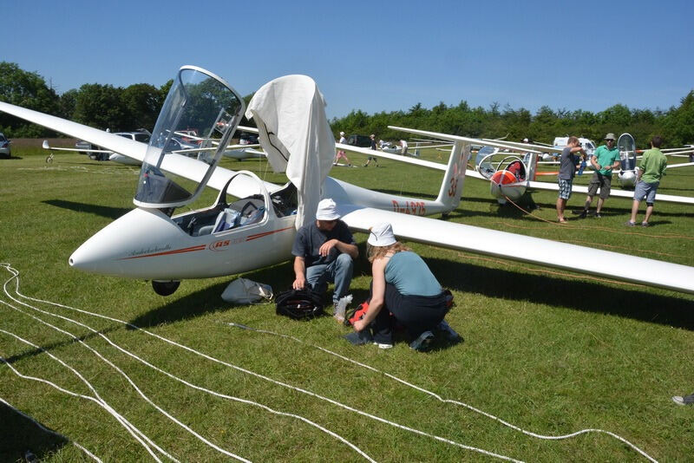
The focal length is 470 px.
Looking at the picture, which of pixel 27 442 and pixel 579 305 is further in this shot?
pixel 579 305

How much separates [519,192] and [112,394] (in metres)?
11.4

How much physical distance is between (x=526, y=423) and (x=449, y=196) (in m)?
7.71

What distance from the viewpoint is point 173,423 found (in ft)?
11.2

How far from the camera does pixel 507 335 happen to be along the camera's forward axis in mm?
5004

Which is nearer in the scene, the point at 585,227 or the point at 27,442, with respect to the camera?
the point at 27,442

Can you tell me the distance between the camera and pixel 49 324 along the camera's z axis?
4.95 m

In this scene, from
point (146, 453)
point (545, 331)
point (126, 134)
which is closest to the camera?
point (146, 453)

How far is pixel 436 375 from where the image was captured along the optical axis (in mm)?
4117

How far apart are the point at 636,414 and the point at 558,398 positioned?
56cm

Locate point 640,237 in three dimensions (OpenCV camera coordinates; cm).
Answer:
(608, 12, 977)

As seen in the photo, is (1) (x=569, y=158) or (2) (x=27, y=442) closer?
(2) (x=27, y=442)

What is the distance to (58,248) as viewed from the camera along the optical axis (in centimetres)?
787

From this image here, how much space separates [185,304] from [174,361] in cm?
140

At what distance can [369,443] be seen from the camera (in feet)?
10.6

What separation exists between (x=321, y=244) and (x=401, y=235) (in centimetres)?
133

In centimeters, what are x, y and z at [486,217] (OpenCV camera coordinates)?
(350, -36, 1185)

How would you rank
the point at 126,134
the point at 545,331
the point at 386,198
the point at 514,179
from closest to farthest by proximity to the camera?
the point at 545,331, the point at 386,198, the point at 514,179, the point at 126,134

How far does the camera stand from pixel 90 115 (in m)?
68.1

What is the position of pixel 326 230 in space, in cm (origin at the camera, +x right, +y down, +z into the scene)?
(-24, -2, 555)

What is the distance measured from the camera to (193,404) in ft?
12.0

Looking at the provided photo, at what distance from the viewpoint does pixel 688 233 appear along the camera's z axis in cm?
1029

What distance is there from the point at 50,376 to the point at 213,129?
290 cm
